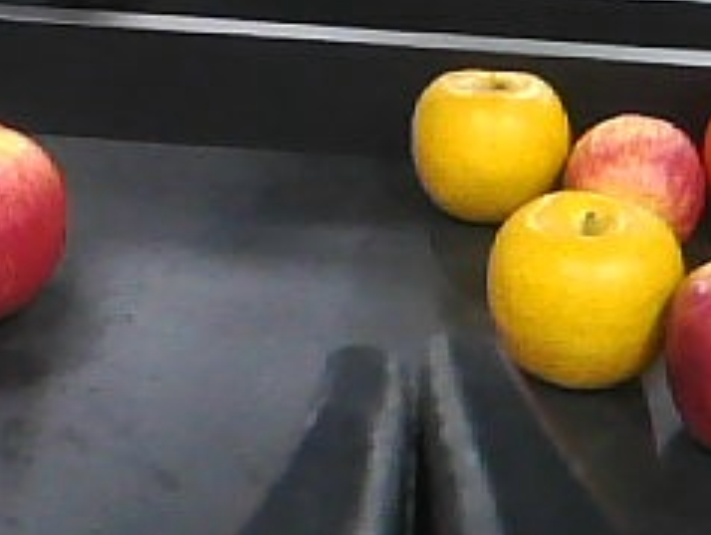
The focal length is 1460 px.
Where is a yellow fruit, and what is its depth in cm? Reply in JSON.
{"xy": [491, 127], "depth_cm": 73.4}
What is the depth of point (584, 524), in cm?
8.8
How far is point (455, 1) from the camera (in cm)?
90.3
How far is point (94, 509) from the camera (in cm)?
53.9
